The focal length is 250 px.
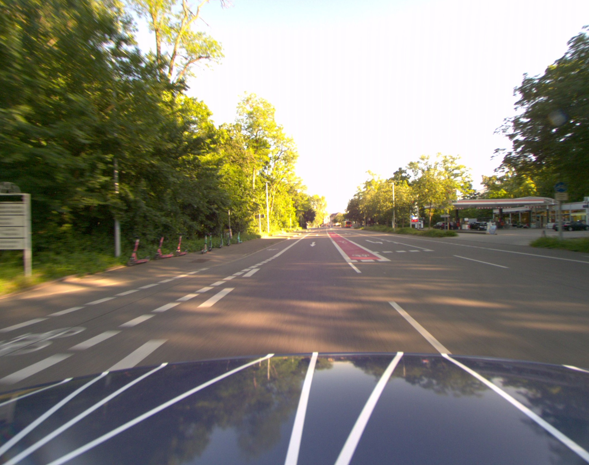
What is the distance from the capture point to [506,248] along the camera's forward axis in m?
13.9

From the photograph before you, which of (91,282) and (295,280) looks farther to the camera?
(91,282)

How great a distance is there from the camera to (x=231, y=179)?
22.0 m

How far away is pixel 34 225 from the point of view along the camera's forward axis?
372 inches

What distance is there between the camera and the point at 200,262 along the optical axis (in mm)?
12408

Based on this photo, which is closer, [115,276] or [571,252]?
[115,276]

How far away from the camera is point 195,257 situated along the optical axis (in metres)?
13.8

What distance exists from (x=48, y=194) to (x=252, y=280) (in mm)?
7710

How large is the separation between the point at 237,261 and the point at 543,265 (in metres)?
12.6

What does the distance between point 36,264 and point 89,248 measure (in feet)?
6.51

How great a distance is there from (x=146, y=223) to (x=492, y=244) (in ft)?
71.7

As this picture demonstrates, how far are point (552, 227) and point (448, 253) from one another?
36181 millimetres

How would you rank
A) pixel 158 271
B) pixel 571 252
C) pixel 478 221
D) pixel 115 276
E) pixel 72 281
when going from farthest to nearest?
1. pixel 478 221
2. pixel 571 252
3. pixel 158 271
4. pixel 115 276
5. pixel 72 281

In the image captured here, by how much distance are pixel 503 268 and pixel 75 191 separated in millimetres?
13677

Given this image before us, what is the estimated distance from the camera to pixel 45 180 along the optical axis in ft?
28.3

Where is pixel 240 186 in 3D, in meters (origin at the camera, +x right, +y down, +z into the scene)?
(-5.26, -4.62, 25.40)

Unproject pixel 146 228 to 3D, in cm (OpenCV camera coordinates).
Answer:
(-703, -20, 1275)

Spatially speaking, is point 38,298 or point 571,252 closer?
point 38,298

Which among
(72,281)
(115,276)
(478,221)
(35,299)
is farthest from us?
(478,221)

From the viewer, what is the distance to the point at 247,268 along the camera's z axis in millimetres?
10563

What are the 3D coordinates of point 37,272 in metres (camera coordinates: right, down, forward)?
(-7.68, 1.21, 8.32)

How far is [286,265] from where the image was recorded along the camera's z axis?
1075 centimetres

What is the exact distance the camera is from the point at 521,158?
10667 mm
